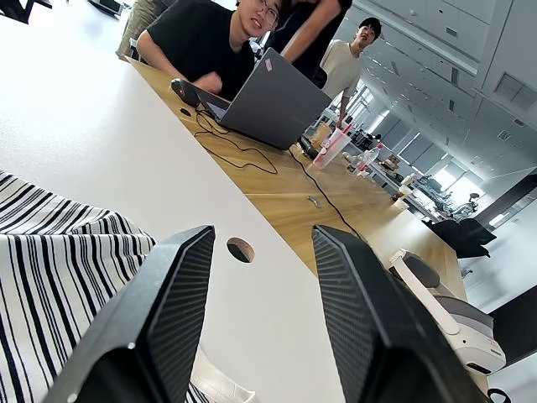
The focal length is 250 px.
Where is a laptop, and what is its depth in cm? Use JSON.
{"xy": [278, 102], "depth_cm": 73.1}
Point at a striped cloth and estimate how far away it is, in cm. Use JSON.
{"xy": [70, 253], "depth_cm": 22.2}
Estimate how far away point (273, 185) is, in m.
0.63
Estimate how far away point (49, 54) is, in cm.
46.3
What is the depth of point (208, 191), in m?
0.44
